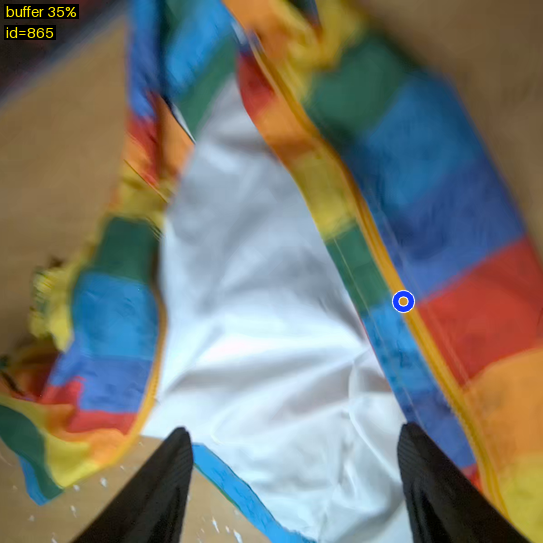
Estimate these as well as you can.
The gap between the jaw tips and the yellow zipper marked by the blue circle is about thirteen centimetres.
